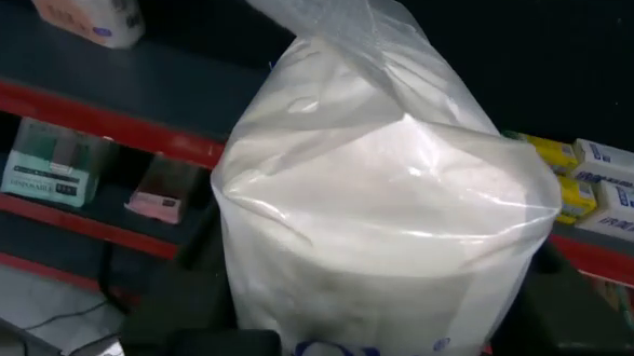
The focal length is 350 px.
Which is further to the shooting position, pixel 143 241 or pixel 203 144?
pixel 143 241

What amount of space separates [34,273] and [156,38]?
3.796 feet

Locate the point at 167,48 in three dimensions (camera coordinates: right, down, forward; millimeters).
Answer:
(-225, -196, 540)

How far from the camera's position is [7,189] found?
0.818 meters

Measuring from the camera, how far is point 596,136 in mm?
563

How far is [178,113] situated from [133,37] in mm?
158

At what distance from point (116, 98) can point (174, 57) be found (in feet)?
0.348

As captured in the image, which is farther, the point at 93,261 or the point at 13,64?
the point at 93,261

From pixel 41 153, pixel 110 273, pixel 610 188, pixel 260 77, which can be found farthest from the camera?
pixel 110 273

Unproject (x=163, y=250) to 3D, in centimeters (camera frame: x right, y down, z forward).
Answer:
(-35.4, 16.8, 82.6)

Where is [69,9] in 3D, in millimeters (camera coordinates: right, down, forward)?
(-338, -231, 492)

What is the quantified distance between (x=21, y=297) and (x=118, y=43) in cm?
117.1

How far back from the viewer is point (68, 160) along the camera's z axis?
2.673ft

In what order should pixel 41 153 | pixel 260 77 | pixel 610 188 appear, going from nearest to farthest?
pixel 610 188
pixel 260 77
pixel 41 153

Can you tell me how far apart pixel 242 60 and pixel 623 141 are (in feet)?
2.030

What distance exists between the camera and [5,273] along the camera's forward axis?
126.0cm

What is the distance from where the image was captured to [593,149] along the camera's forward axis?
43.9cm

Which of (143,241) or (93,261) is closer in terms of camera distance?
(143,241)

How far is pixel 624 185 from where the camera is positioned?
1.442 ft

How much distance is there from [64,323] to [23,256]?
26.7 cm

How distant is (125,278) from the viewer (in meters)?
1.178

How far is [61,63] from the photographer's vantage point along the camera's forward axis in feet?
1.652

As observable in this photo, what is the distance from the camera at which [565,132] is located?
56.8 cm
